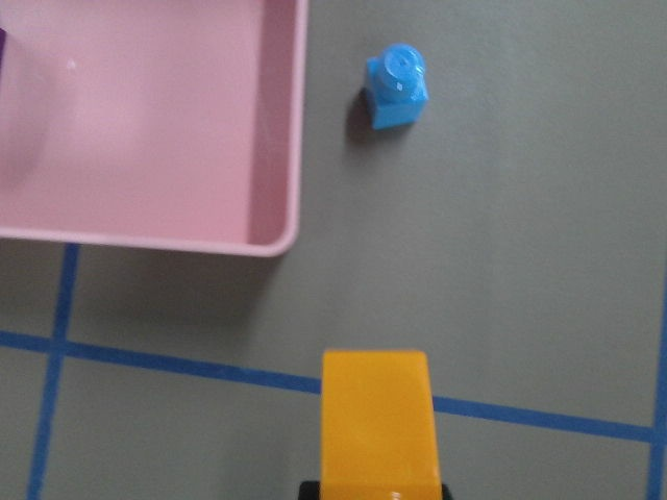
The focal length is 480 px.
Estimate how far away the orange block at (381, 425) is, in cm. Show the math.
Real size ~ 3.2 cm
Endpoints: (322, 425), (434, 425)
Size in pixels = 434 - 322 = 112 px
Depth = focal length * real size / size in pixels = 480 * 3.2 / 112 = 13.7 cm
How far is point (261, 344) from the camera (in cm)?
31.2
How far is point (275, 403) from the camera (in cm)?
30.9
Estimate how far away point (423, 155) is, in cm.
32.2
